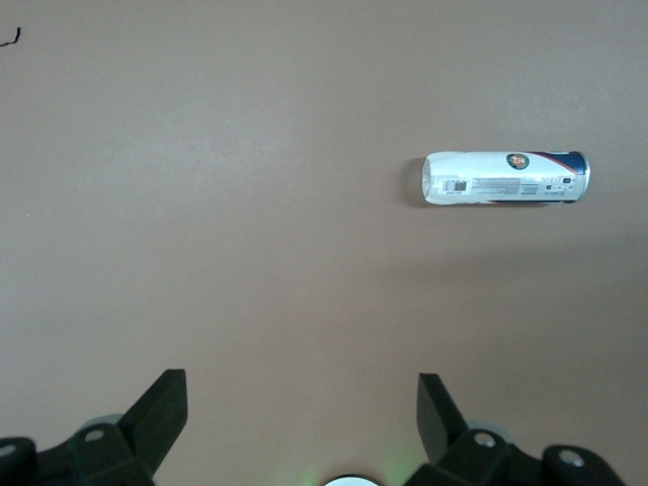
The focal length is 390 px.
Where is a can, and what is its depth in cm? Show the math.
Position in the image: (503, 176)
Edge pixels: (506, 152), (506, 201)
Apparent span = 201 − 152 = 49 px
Real span ≈ 6.8 cm
Depth = focal length × real span / apparent span = 390 × 6.8 / 49 = 54.1 cm
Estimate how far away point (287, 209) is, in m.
0.622
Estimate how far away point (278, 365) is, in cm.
67.1
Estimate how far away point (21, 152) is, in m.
0.621
